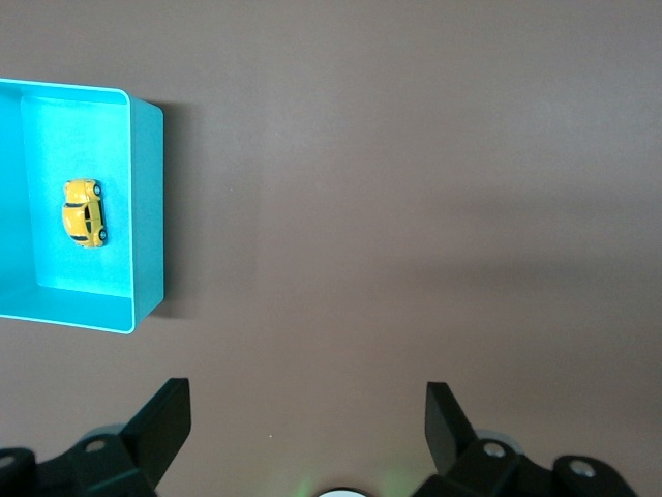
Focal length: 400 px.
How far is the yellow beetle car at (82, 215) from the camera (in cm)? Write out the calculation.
Actual size ≈ 10.1 cm
Edge pixels: (78, 180), (86, 246)
Size in pixels = √((86 - 78)² + (246 - 180)²) = 66 px
Depth = focal length · actual size / size in pixels = 400 · 10.1 / 66 = 61.2 cm
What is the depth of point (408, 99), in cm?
54.4
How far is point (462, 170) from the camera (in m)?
0.557
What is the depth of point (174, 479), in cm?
72.7
